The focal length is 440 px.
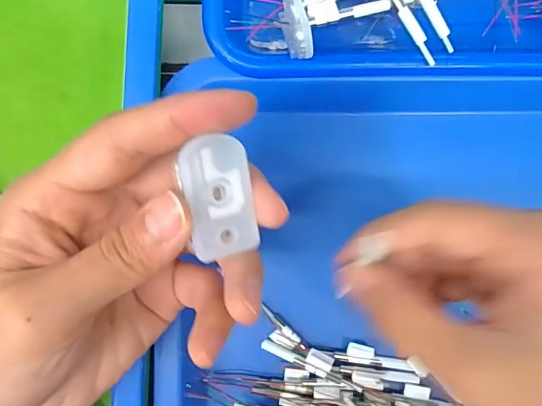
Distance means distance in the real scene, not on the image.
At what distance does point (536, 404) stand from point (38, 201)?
0.159 m

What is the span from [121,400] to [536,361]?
18.3cm

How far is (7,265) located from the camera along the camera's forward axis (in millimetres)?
129

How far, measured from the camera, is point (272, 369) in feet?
0.830

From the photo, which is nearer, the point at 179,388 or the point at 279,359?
the point at 179,388

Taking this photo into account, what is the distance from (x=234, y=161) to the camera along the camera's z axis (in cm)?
13.3

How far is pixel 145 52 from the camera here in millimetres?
218

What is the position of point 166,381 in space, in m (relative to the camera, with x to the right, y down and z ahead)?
(-0.055, 0.093, 0.228)

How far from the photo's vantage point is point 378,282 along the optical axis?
0.503 feet

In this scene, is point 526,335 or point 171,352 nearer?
point 526,335

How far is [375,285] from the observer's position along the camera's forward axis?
0.504 ft

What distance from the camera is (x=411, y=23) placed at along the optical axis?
21.6 cm

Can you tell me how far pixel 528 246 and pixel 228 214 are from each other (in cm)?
9.2

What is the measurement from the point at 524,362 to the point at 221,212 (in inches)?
3.96

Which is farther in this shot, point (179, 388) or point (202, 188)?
point (179, 388)

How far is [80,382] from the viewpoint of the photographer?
0.155m

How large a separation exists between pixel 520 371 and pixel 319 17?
0.576 ft

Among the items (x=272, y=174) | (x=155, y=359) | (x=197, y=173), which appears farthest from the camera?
(x=272, y=174)

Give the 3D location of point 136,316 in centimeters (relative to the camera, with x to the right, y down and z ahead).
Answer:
(-5.0, 4.2, 16.3)

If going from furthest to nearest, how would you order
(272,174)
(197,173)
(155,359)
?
(272,174) > (155,359) > (197,173)

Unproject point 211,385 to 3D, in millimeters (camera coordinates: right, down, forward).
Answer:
(-34, 104, 250)

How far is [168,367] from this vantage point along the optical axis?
22.8cm
